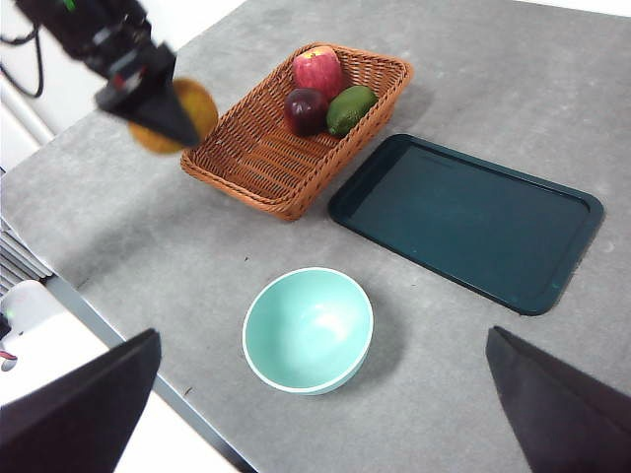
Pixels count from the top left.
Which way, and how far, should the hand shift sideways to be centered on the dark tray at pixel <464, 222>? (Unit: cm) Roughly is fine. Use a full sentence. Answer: With respect to the gripper tips, the lateral displacement of the dark tray at pixel <464, 222> is 16 cm right.
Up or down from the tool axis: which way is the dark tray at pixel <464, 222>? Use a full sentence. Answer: In the gripper's frame, the vertical direction toward the dark tray at pixel <464, 222> is down.
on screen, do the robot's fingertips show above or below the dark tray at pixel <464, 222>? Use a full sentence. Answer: In the camera image, the robot's fingertips are below the dark tray at pixel <464, 222>.
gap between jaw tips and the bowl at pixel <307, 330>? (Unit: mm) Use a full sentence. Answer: The bowl at pixel <307, 330> is located 328 mm from the end effector's fingertips.
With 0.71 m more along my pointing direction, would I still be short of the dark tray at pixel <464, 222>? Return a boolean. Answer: false
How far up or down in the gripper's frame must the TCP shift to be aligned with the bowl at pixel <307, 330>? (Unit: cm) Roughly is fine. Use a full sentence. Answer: The up/down offset of the bowl at pixel <307, 330> from the tool axis, in the gripper's own frame, is 18 cm down.
